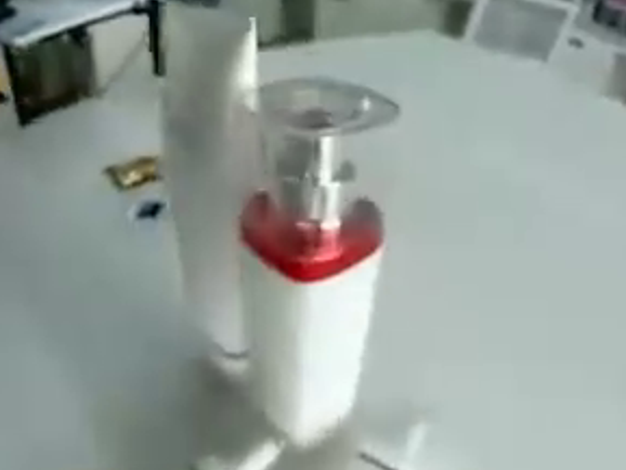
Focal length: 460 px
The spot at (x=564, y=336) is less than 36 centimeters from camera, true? Yes.
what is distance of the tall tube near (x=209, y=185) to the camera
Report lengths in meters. Close to 0.163 meters.
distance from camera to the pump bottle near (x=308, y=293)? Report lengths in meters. Close to 0.135 meters.
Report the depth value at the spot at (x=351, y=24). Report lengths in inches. Roughly 109.8 inches from the viewpoint.
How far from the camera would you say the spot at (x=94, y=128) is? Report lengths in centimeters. The depth is 51.8 centimeters.
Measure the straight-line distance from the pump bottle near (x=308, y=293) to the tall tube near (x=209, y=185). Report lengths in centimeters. I get 5.8 centimeters.
